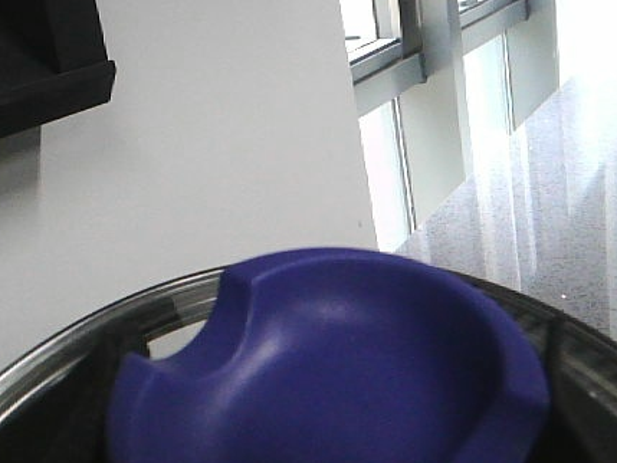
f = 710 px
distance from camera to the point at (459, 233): 88 cm
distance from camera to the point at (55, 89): 38 cm
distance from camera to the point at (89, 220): 49 cm
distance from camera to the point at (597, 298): 70 cm
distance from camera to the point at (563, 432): 8 cm
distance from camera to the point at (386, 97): 159 cm
